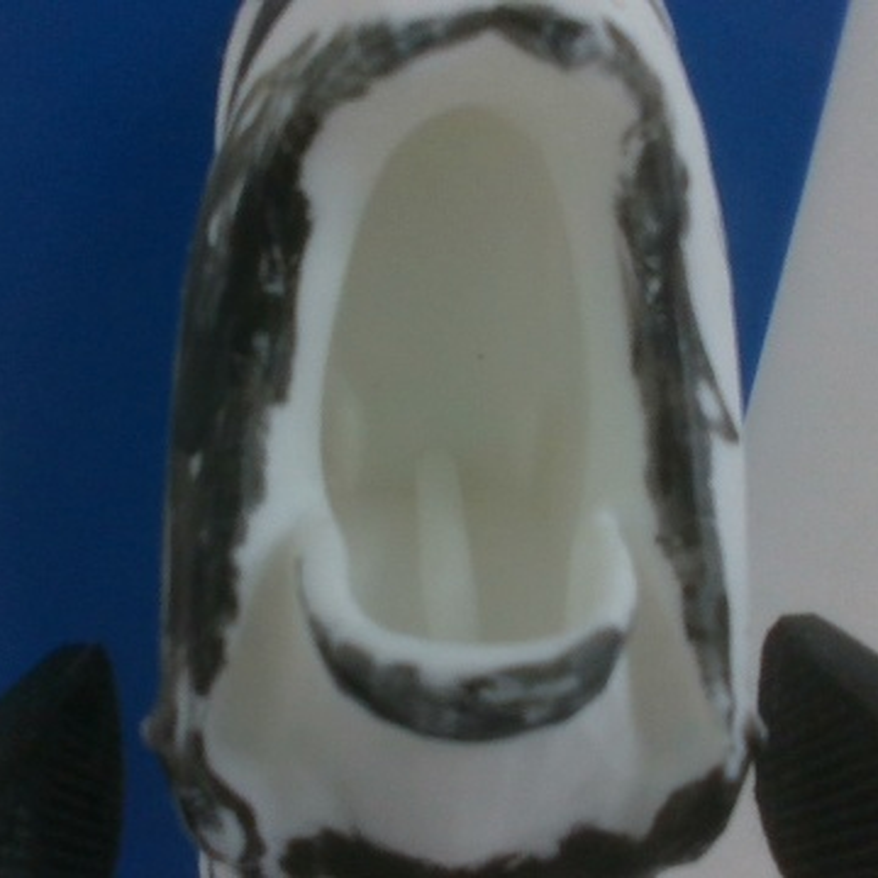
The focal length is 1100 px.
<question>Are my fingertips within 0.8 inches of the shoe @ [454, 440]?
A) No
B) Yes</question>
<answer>A</answer>
